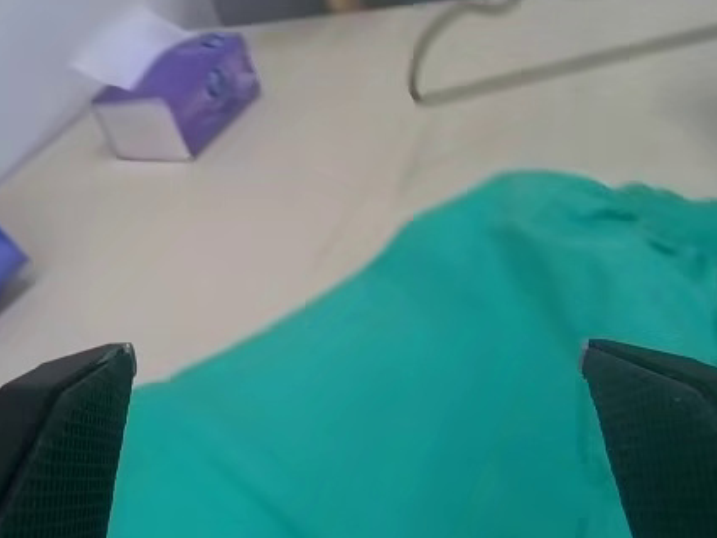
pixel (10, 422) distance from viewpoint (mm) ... 69
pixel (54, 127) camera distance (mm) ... 685
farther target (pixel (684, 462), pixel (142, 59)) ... pixel (142, 59)
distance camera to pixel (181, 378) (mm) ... 330
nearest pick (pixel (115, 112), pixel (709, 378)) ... pixel (709, 378)
